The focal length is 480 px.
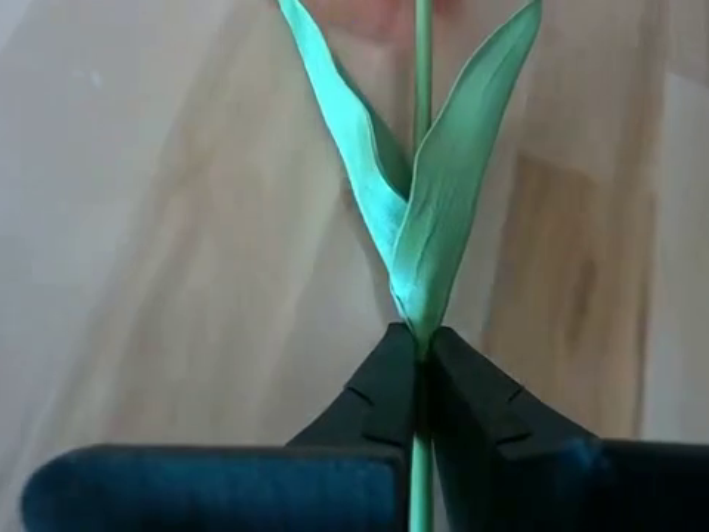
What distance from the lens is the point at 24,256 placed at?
0.100 metres

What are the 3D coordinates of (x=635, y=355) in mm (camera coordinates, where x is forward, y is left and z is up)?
(112, -68, -22)

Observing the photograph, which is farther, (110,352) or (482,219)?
(482,219)

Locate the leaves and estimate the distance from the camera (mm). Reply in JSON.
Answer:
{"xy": [418, 176], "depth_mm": 110}

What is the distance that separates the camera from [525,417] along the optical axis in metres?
0.065

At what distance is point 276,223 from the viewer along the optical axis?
0.358 feet

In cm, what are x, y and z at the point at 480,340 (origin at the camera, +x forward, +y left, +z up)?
(10.8, -2.9, -1.7)

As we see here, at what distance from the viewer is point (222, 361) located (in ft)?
0.325

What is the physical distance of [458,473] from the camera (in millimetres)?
74

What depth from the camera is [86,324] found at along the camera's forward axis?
98 mm

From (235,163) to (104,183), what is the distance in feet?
0.093

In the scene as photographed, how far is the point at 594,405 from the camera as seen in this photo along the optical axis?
10.7cm

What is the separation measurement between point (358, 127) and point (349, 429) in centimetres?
7.5

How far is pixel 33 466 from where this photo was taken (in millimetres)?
89

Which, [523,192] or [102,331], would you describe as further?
[523,192]

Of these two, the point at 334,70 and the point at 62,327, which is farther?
the point at 334,70

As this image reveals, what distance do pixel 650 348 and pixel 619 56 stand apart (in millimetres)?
88

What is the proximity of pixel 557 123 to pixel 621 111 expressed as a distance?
0.072 feet
